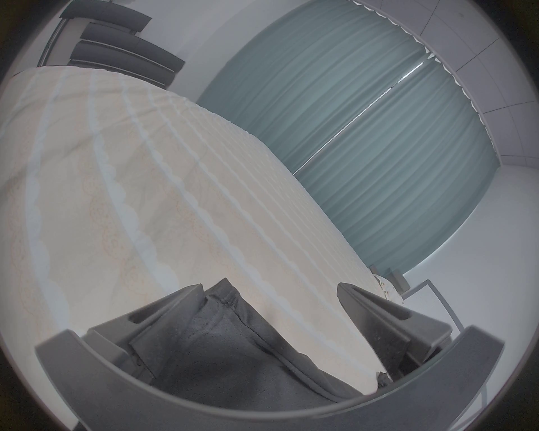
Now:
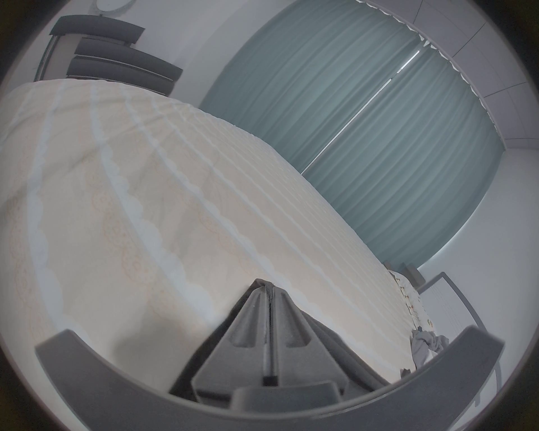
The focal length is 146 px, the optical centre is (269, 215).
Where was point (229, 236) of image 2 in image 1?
[203, 226]
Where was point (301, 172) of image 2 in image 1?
[294, 173]
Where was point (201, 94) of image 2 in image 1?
[201, 88]
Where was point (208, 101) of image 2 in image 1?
[206, 96]
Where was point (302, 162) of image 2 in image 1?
[296, 163]
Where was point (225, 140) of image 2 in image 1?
[216, 135]
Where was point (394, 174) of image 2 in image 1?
[386, 181]
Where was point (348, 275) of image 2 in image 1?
[327, 275]
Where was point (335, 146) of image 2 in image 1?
[329, 148]
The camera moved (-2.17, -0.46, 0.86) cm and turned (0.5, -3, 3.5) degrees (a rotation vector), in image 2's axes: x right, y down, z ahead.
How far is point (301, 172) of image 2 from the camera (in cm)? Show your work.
Same point in image 1: (294, 173)
Lens distortion: small
Corrected for the turn = (294, 173) rotated by (-0.5, 3, -3.5) degrees = (299, 172)
Disparity in x = 299 - 301 = -2 px, too small to triangulate
Depth by eye ≈ 137.4 cm
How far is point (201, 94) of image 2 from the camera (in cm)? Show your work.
Same point in image 1: (201, 88)
Lens distortion: too large to triangulate
Depth by eye ≈ 145.2 cm
